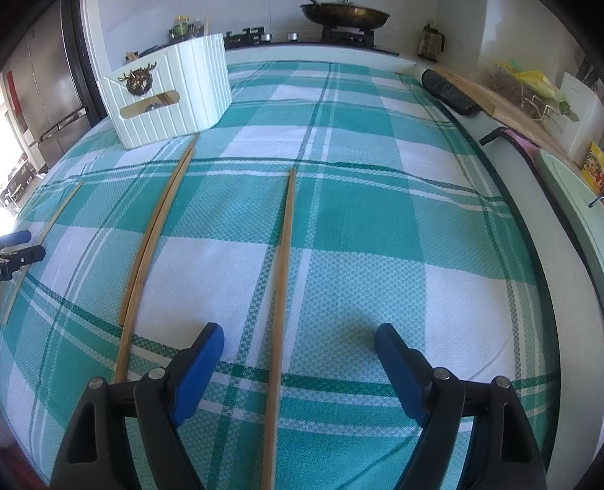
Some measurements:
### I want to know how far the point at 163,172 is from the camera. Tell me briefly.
Around 203 mm.

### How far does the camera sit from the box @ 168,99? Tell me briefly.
Roughly 207 mm from the viewpoint.

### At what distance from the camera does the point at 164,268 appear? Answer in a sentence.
I'd estimate 138 mm.

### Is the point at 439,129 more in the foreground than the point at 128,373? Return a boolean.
False

